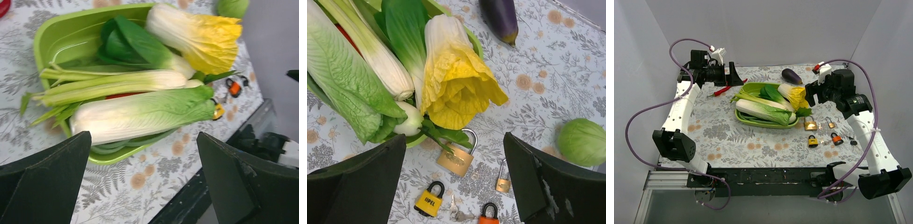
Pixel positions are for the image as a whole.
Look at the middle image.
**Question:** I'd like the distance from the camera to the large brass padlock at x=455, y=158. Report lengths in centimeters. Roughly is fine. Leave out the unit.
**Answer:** 39

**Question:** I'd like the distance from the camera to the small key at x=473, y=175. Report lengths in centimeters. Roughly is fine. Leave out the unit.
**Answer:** 41

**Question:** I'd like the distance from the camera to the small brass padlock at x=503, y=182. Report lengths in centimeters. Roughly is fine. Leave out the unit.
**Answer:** 40

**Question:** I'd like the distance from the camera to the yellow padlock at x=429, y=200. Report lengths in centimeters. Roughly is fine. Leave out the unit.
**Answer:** 37

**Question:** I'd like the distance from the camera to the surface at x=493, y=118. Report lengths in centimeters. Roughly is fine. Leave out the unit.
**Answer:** 43

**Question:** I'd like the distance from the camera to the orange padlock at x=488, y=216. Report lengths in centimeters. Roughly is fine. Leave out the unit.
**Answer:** 40

